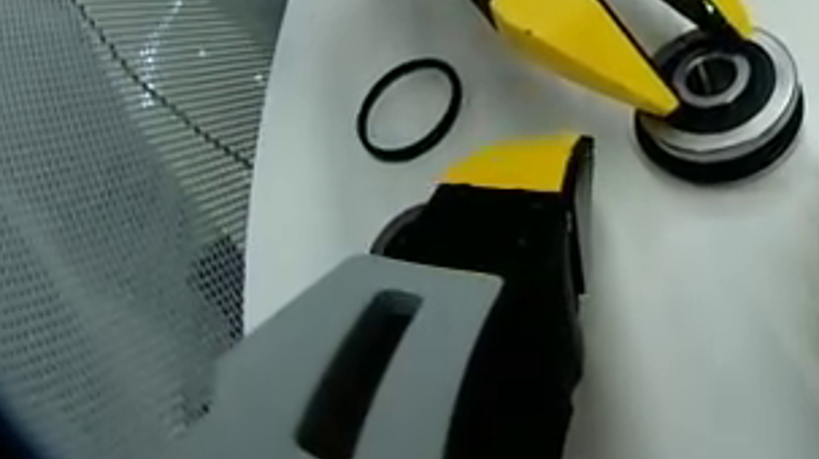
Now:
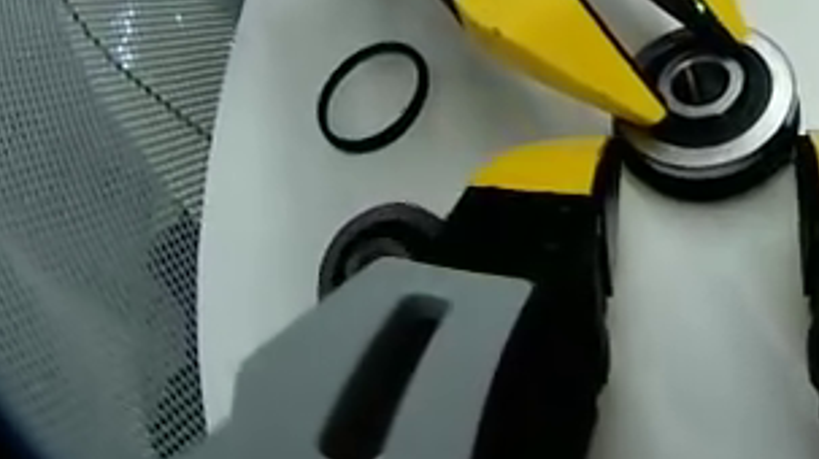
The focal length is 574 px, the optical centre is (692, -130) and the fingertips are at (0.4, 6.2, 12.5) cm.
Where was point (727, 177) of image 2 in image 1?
[735, 160]
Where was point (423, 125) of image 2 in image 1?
[457, 133]
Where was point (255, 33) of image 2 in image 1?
[294, 51]
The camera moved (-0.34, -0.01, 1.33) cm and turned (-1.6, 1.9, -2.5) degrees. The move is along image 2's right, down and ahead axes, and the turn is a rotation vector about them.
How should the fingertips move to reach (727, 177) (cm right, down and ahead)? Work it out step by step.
In image 1: (735, 160)
Lens distortion: large, but it mostly cancels out here
Without the rotation = (735, 160) rotated by (1.6, -1.9, 2.5) degrees = (703, 141)
Parallax in y = 141 - 177 = -36 px
Pixels from centre = 141 - (-130) = 271 px
Depth = (focal length * move down - pixels from centre * move ahead) / parallax = (574 * (-0.01) - 271 * 1.33) / (-36) = (-5.74 - 360.43) / (-36) = -366.17 / (-36) = 10.2 cm
Right of the camera ≈ 0.7 cm
Down from the camera ≈ 6.1 cm
From the fingertips = (right, down, depth) - fingertips = (0.7, 6.1, 10.2) - (0.4, 6.2, 12.5) = (0.3, -0.1, -2.3) cm
Between the fingers? yes
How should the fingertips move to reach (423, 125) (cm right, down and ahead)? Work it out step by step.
In image 1: (457, 133)
Lens distortion: too large to triangulate
Depth by eye ≈ 14.2 cm
Right of the camera ≈ -7.9 cm
Down from the camera ≈ 7.4 cm
From the fingertips = (right, down, depth) - fingertips = (-7.9, 7.4, 14.2) - (0.4, 6.2, 12.5) = (-8.3, 1.2, 1.7) cm
Between the fingers? no
